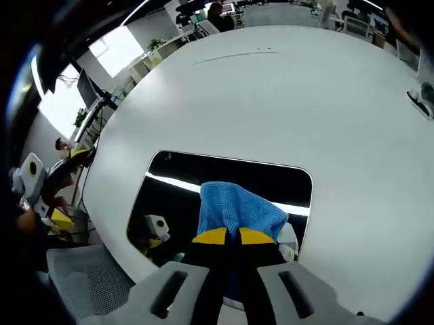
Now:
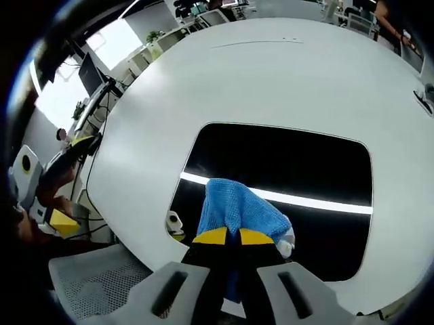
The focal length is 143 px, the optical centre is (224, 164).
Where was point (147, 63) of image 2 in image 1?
[147, 72]
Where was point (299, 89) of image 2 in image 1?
[247, 110]
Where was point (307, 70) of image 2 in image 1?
[267, 84]
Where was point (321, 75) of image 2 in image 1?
[281, 88]
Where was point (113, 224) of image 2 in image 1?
[99, 229]
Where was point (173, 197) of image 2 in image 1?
[132, 212]
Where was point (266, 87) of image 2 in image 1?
[216, 111]
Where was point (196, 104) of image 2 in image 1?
[159, 131]
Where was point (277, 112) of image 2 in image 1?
[215, 139]
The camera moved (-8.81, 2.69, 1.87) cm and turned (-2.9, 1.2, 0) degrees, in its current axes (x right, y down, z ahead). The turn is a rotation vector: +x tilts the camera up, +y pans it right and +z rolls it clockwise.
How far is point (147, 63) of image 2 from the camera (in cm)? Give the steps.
Match in image 1: (147, 72)
Lens distortion: too large to triangulate
Estimated depth ≈ 317.5 cm
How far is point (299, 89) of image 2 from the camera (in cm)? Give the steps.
Match in image 1: (247, 110)
Lens distortion: too large to triangulate
Estimated depth ≈ 18.2 cm
